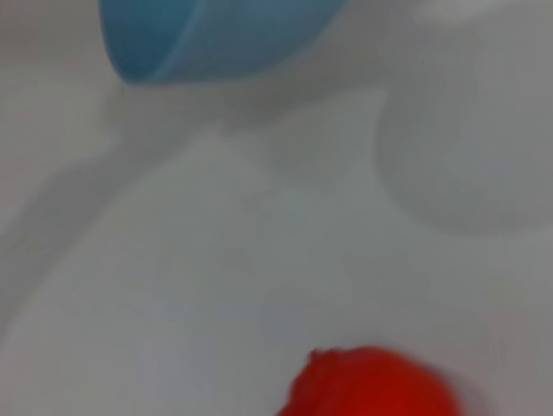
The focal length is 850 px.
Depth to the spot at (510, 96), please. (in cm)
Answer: 44.0 cm.
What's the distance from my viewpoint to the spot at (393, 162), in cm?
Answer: Close to 44.9 cm.
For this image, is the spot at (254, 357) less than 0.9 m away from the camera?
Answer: yes
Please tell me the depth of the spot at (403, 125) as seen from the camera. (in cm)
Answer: It's roughly 46.1 cm from the lens.
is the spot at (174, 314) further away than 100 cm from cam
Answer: no
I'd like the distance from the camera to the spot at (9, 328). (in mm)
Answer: 501 mm.
